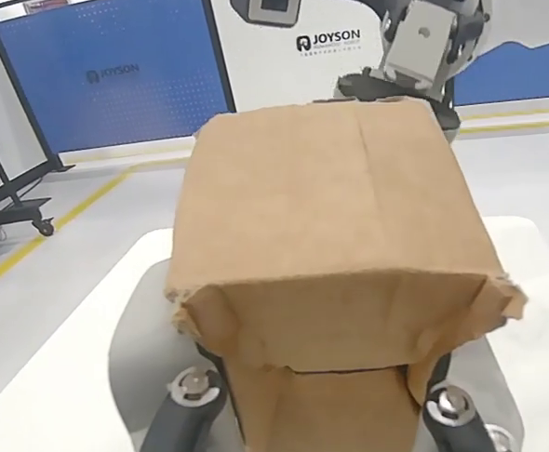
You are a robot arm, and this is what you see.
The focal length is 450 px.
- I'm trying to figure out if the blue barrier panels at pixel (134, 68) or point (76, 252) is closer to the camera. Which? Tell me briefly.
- Looks like point (76, 252).
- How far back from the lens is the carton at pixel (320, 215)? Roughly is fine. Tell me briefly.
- Close to 0.1m.
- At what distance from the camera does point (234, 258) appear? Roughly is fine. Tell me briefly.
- Around 0.1m.
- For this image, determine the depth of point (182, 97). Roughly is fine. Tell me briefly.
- 3.3m from the camera.
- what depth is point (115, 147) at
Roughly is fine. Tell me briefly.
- Looks like 3.6m.
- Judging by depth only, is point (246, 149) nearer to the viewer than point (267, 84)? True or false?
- True.
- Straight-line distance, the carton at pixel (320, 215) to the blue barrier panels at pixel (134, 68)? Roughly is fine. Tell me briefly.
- ~3.5m
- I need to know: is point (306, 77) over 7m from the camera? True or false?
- False.
